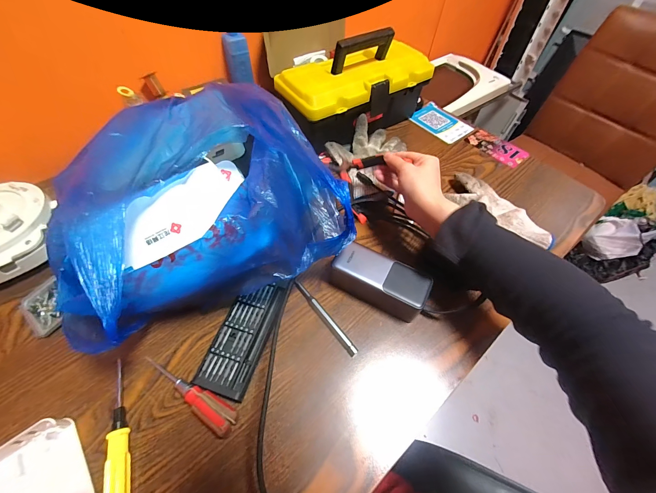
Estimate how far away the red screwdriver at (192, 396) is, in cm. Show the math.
Edges: (147, 357), (229, 432)
Real size parallel to the image plane: about 12.6 cm
Size in the image = sqrt((229 - 147)^2 + (432 - 357)^2) = 111 px
Focal length: about 280 px
Distance = focal length * real size / size in the image = 280 * 12.6 / 111 = 31.8 cm
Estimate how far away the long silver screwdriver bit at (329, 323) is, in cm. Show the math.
Edges: (295, 280), (355, 355)
Real size parallel to the image plane: about 12.9 cm
Size in the image = sqrt((355 - 295)^2 + (355 - 280)^2) = 96 px
Distance = focal length * real size / size in the image = 280 * 12.9 / 96 = 37.6 cm
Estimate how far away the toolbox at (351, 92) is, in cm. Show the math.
Edges: (297, 123), (425, 55)
Real size parallel to the image plane: about 28.7 cm
Size in the image = sqrt((425 - 297)^2 + (123 - 55)^2) = 145 px
Distance = focal length * real size / size in the image = 280 * 28.7 / 145 = 55.4 cm
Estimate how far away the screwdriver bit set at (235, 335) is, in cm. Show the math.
Edges: (284, 281), (230, 400)
Real size parallel to the image plane: about 16.9 cm
Size in the image = sqrt((284 - 230)^2 + (400 - 281)^2) = 131 px
Distance = focal length * real size / size in the image = 280 * 16.9 / 131 = 36.1 cm
